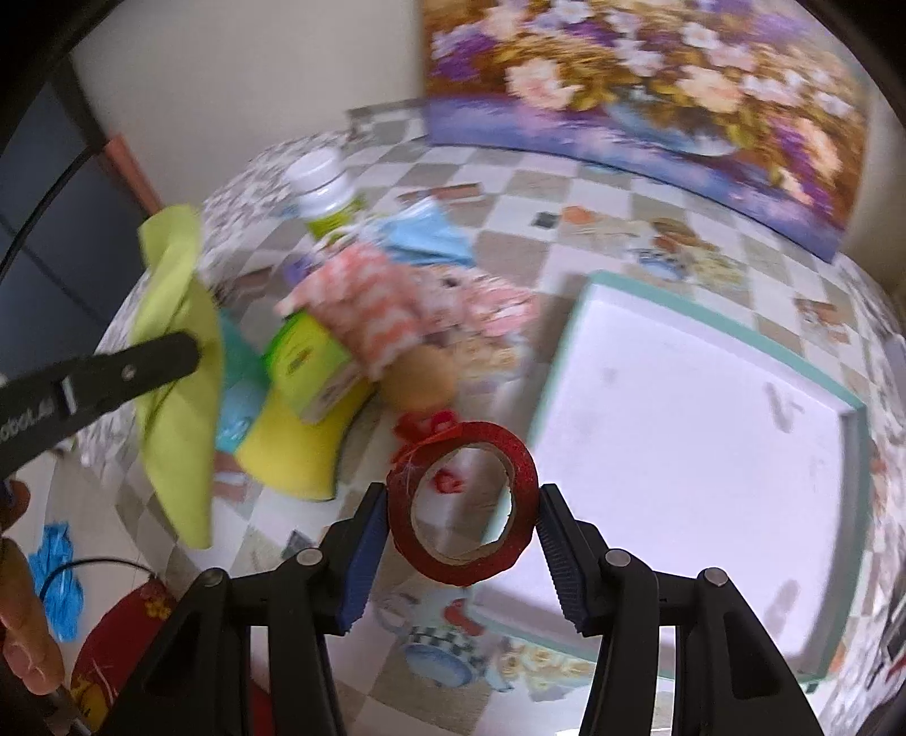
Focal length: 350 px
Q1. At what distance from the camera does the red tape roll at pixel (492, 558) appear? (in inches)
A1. 4.2

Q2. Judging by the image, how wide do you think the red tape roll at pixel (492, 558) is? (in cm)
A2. 5.3

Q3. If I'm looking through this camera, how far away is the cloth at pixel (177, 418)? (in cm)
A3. 10.7

